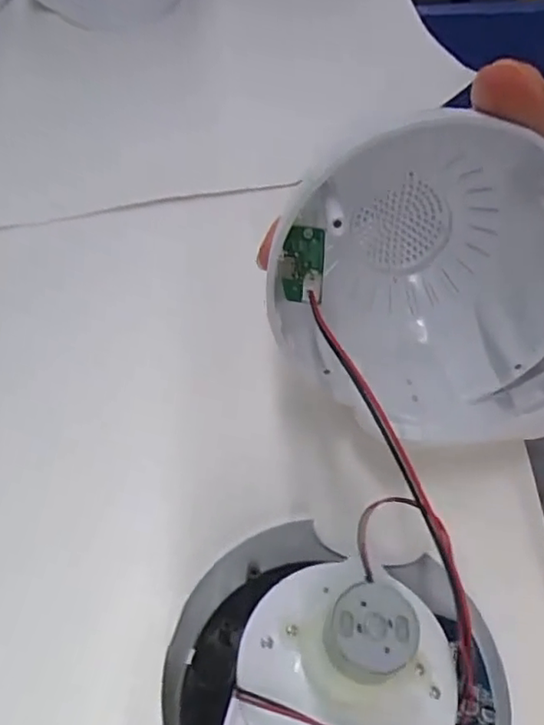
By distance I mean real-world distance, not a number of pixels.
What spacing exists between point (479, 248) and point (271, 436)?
118 millimetres

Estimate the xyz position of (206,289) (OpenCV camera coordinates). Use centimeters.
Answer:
(-3.2, -3.5, 30.6)

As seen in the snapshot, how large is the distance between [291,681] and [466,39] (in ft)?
2.390

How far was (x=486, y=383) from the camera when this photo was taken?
236 millimetres

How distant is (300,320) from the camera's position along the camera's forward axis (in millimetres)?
228

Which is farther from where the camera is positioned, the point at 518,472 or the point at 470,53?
the point at 470,53

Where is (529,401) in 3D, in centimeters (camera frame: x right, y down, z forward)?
(10.1, 1.6, 23.3)

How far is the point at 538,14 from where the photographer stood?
0.676 metres

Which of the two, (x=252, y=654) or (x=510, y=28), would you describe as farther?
(x=510, y=28)

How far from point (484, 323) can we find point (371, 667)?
0.145 meters

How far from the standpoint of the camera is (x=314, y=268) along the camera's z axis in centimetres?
21.7

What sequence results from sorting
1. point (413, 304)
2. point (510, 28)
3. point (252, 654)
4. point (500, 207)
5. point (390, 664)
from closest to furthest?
1. point (390, 664)
2. point (252, 654)
3. point (500, 207)
4. point (413, 304)
5. point (510, 28)

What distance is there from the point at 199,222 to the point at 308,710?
23.1 centimetres

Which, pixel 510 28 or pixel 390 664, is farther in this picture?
pixel 510 28

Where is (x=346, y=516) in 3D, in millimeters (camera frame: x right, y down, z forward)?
(31, 65, 251)

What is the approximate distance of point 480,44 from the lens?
70.1 centimetres

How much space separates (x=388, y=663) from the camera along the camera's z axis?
150 mm

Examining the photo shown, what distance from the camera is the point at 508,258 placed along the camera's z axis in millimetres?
234

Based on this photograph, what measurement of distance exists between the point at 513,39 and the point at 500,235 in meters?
0.604

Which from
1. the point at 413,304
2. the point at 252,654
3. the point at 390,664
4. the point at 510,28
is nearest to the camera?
the point at 390,664

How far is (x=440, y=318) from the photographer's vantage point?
0.829 ft

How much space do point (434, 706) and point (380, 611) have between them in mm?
37

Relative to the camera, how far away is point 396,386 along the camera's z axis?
236 mm
